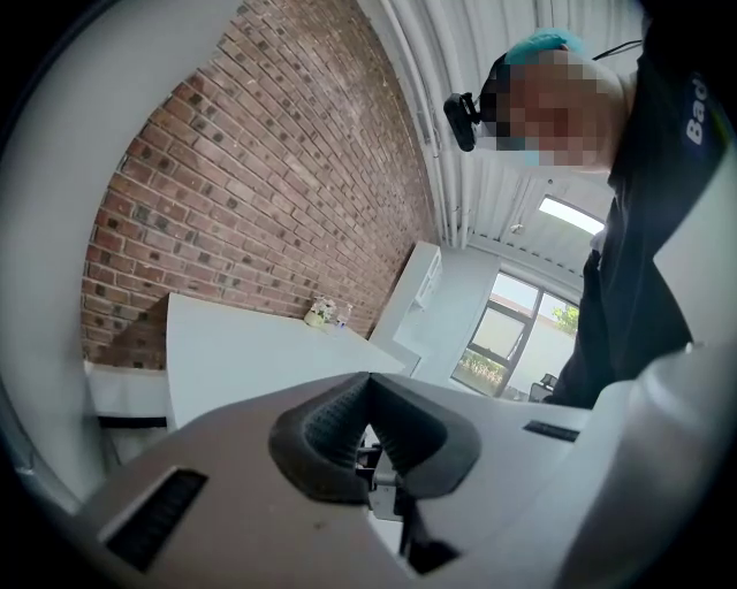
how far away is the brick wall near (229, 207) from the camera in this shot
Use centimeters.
51.3 centimeters.

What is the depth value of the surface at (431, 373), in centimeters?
258.7 centimeters.

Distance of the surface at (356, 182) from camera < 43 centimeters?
Nope.

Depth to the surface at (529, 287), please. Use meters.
2.531 meters.

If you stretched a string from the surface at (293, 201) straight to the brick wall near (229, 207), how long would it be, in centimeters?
28.3 centimeters.

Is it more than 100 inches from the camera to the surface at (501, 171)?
Nope.

